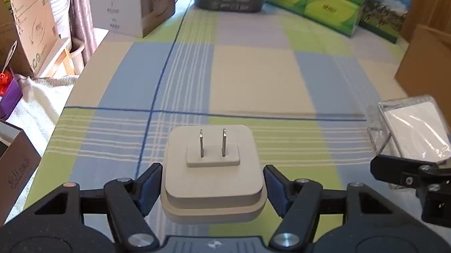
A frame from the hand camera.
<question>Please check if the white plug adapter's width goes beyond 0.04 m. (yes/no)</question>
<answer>yes</answer>
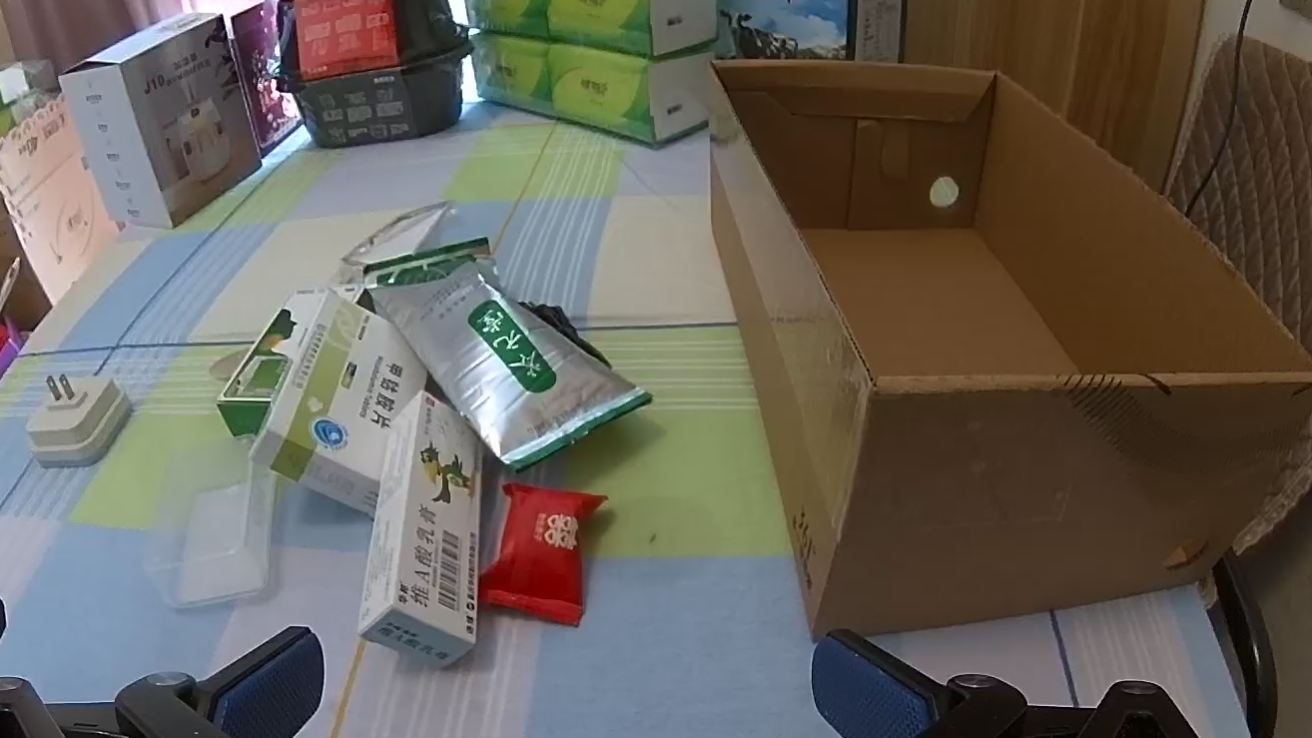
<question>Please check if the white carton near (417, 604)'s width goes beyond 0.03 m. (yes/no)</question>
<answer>yes</answer>
